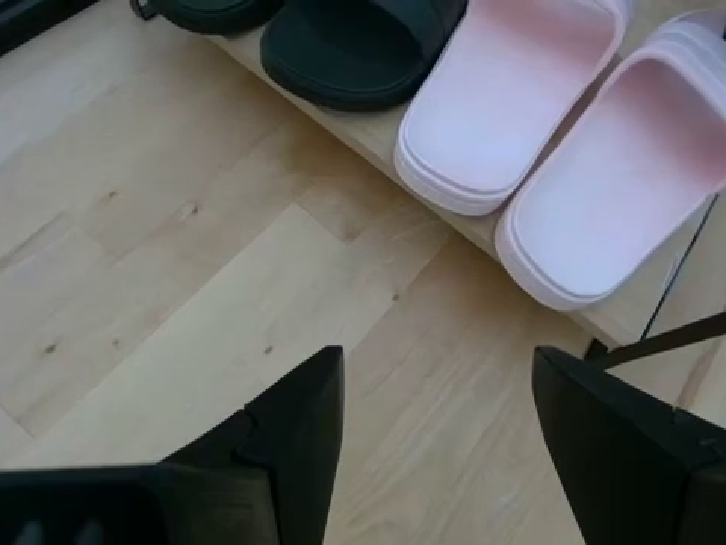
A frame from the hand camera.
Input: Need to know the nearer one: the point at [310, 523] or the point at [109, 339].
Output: The point at [310, 523]
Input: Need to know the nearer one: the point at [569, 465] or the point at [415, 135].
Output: The point at [569, 465]
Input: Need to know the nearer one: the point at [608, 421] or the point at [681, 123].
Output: The point at [608, 421]
